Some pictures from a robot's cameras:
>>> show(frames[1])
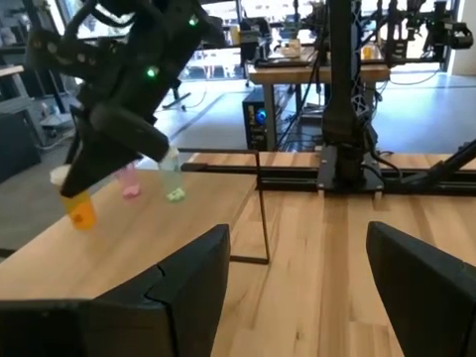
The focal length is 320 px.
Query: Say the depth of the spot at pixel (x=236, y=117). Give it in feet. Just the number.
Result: 12.3
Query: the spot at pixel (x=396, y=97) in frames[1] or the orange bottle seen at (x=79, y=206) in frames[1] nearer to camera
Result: orange bottle seen at (x=79, y=206) in frames[1]
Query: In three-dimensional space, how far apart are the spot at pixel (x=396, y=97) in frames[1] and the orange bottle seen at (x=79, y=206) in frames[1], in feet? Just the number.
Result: 13.7
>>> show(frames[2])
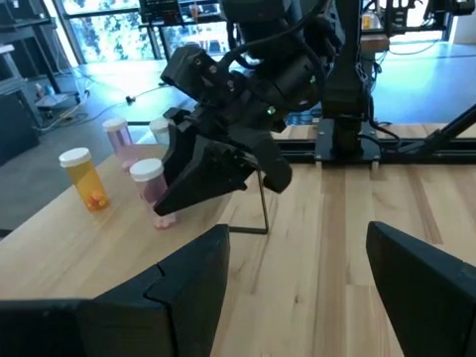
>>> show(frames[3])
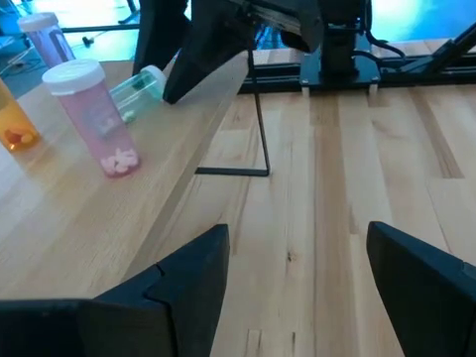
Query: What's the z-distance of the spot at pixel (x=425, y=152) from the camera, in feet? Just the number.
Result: 1.2
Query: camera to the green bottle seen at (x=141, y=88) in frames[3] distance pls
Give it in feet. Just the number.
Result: 0.8
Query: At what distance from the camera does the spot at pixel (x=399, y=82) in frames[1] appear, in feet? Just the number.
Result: 13.8
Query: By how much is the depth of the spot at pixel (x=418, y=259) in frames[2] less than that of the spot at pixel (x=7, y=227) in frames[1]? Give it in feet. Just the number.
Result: 7.1
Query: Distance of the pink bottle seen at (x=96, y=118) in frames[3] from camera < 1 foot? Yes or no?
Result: yes
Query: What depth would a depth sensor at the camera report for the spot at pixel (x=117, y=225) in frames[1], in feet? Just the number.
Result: 1.2
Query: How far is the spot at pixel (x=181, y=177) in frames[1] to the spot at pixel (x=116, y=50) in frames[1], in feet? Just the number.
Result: 0.6
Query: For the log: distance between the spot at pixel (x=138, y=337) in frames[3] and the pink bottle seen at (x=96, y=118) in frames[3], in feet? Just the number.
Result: 0.5
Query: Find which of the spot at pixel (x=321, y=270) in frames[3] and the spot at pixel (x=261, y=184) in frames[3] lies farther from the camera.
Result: spot at pixel (x=261, y=184) in frames[3]
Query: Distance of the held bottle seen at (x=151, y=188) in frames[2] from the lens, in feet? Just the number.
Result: 1.0
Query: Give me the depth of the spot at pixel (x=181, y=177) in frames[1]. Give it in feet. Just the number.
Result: 1.4
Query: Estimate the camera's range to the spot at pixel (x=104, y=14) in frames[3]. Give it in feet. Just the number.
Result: 13.3
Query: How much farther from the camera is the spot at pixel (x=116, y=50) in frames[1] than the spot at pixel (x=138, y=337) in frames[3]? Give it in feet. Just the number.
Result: 0.8
